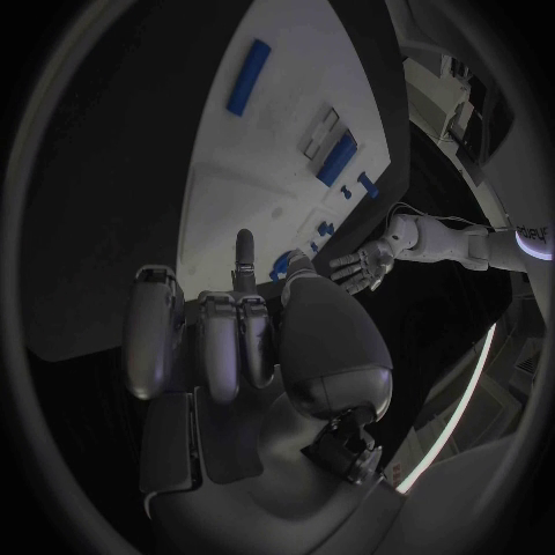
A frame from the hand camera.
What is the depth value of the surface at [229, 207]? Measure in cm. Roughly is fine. 16
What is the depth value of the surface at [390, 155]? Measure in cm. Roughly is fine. 26
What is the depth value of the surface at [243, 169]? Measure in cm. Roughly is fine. 15
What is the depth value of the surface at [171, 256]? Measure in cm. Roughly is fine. 18
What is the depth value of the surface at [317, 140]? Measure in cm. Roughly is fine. 15
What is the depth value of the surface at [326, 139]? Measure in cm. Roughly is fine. 15
